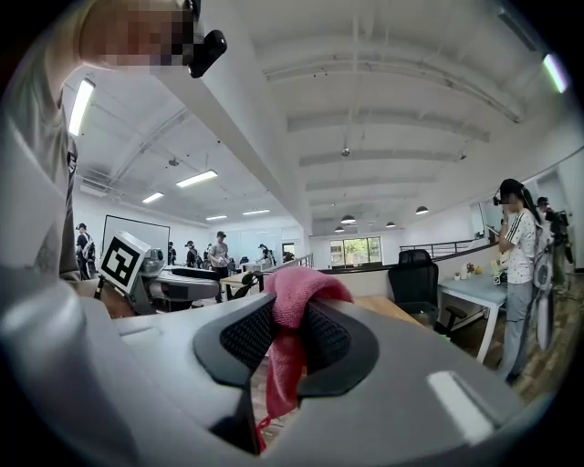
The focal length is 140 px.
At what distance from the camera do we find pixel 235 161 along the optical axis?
3.426 m

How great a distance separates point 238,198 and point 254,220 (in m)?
1.338

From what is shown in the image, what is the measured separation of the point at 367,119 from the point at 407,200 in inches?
222.86

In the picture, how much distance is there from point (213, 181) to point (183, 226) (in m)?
2.999

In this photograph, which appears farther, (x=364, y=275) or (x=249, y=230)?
(x=249, y=230)

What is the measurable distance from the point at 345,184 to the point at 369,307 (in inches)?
188.62

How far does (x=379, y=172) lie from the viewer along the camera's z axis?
419.9 centimetres

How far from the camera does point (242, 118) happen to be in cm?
94.6

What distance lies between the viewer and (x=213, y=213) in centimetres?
639.6

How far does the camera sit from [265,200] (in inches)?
239.56

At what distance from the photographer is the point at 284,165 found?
2390mm

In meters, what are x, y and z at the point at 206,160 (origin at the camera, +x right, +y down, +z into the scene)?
(-2.246, -1.798, 3.128)

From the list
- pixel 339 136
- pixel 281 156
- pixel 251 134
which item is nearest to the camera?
pixel 251 134

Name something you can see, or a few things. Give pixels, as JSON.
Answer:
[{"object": "cloth", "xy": [294, 302]}]

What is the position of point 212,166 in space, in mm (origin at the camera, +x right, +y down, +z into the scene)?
(-2264, -1781, 3457)

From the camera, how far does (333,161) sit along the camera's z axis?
3672 millimetres

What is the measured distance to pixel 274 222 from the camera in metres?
6.571

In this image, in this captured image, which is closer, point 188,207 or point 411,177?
point 411,177
